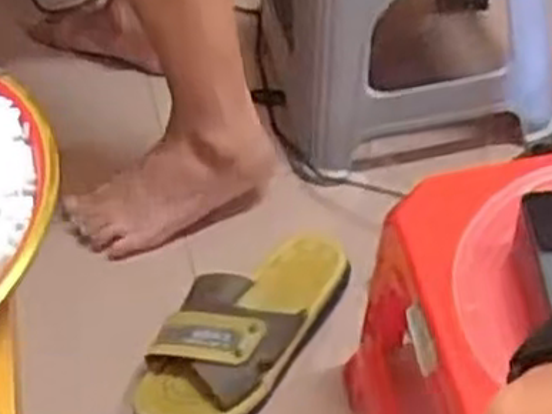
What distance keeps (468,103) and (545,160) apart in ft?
1.17

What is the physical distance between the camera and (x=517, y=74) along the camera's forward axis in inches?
43.10

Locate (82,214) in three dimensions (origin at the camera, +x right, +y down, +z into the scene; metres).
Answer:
(-0.207, 0.008, 1.056)

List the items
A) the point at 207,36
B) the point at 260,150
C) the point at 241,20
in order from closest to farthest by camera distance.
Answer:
the point at 207,36 → the point at 260,150 → the point at 241,20

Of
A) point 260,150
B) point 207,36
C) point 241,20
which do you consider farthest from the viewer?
point 241,20

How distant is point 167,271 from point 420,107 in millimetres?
327

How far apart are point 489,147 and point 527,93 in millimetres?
88

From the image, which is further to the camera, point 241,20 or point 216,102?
point 241,20

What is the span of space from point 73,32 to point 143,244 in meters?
0.36

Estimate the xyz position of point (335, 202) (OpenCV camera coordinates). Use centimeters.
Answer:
(6.6, -0.6, 111.2)

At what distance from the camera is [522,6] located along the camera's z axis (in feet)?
3.41

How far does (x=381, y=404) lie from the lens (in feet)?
3.00

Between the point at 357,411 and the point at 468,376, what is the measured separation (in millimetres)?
282

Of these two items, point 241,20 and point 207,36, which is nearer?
point 207,36

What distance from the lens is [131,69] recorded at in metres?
1.26

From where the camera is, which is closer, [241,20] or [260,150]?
[260,150]

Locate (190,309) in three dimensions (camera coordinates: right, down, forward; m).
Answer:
(-0.081, 0.095, 0.938)

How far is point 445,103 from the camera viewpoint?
3.578 feet

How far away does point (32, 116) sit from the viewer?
0.44 metres

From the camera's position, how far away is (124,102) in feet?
4.11

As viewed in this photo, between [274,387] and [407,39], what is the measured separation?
0.57m

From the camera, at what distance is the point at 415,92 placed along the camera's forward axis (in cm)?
106.7

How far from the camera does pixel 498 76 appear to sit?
1091 millimetres
